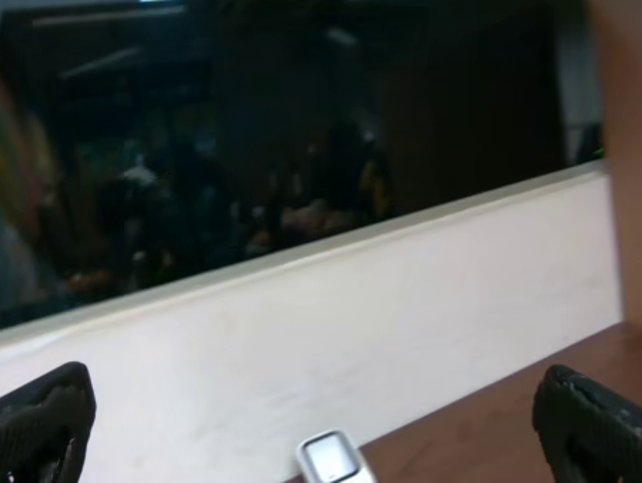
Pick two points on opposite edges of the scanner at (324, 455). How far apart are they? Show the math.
Physical span ≈ 10.1 cm
Opposite edges: (296, 455), (361, 455)
Apparent span = 361 - 296 = 65 px
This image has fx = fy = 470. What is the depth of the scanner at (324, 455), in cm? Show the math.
Distance = focal length · physical span / apparent span = 470 · 10.1 / 65 = 73.0 cm
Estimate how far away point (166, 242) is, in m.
0.75
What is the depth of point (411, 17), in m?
0.89
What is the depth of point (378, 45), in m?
0.87
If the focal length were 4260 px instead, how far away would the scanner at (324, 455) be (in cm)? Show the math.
Distance = focal length · physical span / apparent span = 4260 · 10.1 / 65 = 661.9 cm
